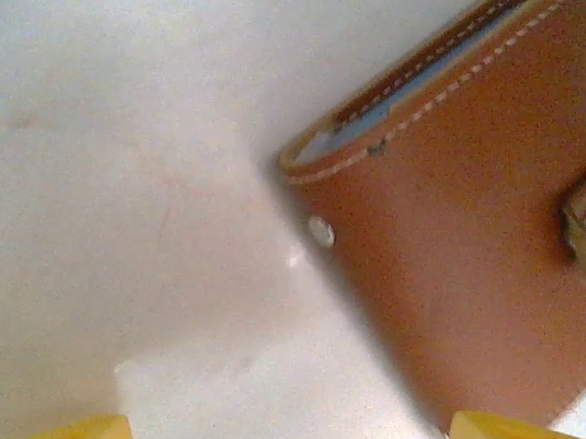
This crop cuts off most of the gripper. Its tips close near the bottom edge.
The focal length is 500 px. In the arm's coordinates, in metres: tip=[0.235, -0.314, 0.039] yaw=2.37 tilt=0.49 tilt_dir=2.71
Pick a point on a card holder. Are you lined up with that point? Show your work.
Card holder: at (480, 215)
Where the gripper would land: (246, 383)
Offset right in the picture ≈ 0.046 m
Offset up in the picture ≈ 0.038 m
Picture right, in the arm's axes = (cos(yaw), sin(yaw)) = (cos(2.37), sin(2.37)) = (-0.717, 0.697)
Picture up, in the arm's axes = (-sin(yaw), cos(yaw)) = (-0.697, -0.717)
Move = offset right · picture right + offset up · picture up = 0.046 · (-0.717, 0.697) + 0.038 · (-0.697, -0.717) = (-0.059, 0.005) m
Goal = tip + move = (0.235, -0.314) + (-0.059, 0.005) = (0.176, -0.309) m
Length of the move = √((-0.059)² + 0.005²) = 0.059 m
Lined up (within 0.02 m)? 0.059 ≥ 0.02, so no
